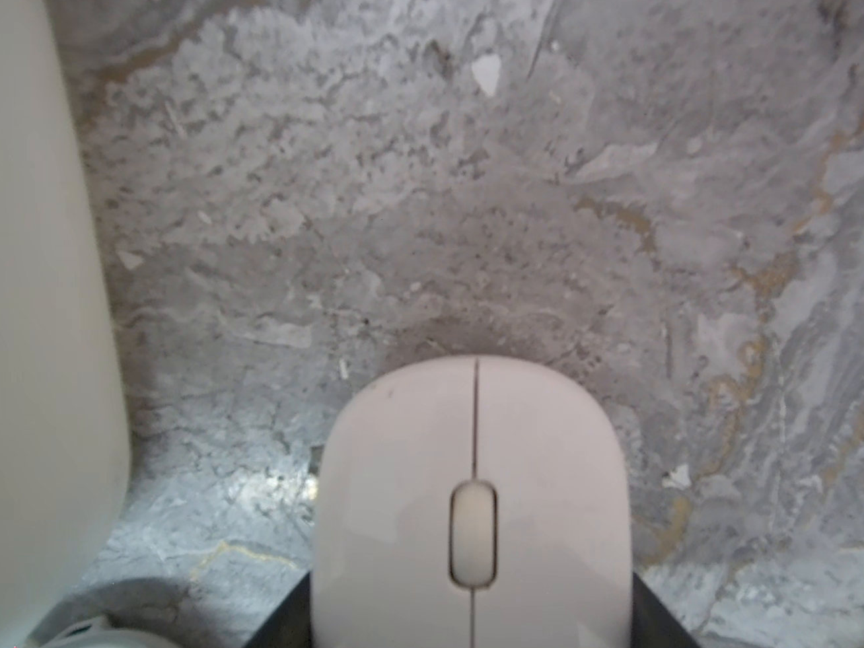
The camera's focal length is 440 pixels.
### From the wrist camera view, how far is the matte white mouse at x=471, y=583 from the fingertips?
approx 1.0 inches

